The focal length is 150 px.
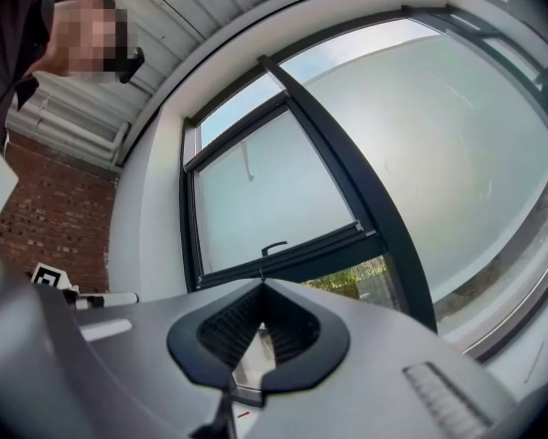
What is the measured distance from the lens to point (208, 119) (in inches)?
45.19

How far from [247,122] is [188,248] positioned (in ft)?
2.514

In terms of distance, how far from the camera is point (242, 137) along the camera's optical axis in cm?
80.9

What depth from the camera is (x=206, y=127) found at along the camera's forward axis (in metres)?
1.130

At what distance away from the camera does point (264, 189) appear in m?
0.707

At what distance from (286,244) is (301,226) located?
9.4 cm

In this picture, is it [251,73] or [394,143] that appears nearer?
[394,143]

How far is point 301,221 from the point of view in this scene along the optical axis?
23.70 inches

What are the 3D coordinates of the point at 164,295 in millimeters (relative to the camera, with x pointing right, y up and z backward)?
(-490, -359, -557)

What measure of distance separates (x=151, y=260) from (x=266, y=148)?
79.8 cm

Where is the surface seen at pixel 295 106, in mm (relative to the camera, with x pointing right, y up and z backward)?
(116, 551, -616)

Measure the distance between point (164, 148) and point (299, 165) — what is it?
94.3cm

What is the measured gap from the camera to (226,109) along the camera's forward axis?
1047mm

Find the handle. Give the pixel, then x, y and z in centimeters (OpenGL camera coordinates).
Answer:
(266, 250), at (-3.3, -13.1, -63.1)

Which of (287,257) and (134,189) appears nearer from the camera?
(287,257)

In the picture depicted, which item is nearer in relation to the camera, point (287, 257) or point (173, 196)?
point (287, 257)

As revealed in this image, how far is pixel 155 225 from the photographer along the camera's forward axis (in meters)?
0.642

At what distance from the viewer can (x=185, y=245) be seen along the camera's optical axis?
2.430 ft
